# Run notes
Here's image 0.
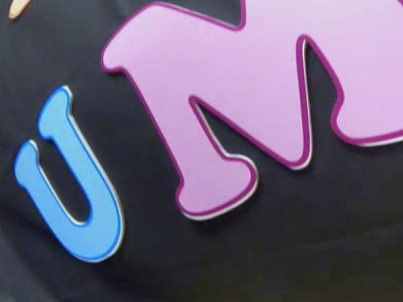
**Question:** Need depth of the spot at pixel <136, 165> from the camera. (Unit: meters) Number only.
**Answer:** 0.45

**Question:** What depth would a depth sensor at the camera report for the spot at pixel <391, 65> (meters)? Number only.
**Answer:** 0.24

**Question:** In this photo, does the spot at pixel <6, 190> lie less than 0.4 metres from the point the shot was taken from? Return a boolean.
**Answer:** False

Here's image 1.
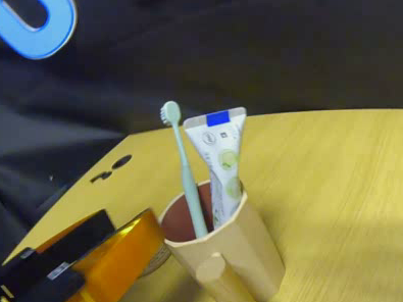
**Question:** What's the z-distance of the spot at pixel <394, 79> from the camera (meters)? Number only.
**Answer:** 0.41

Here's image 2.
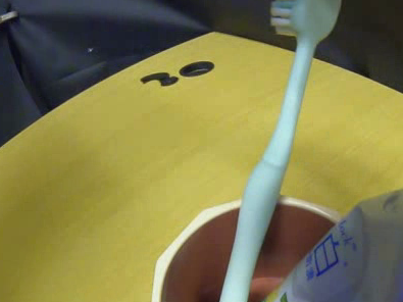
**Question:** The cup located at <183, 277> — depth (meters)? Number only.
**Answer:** 0.10

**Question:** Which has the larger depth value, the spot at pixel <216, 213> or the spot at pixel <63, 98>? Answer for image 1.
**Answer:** spot at pixel <63, 98>

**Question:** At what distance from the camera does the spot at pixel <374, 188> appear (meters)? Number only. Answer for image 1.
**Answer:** 0.32

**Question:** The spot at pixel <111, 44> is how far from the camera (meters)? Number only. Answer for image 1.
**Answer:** 0.62

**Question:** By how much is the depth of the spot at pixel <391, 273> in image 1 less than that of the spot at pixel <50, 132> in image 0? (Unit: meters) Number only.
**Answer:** 0.33

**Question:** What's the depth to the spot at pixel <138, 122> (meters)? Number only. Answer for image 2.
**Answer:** 0.44

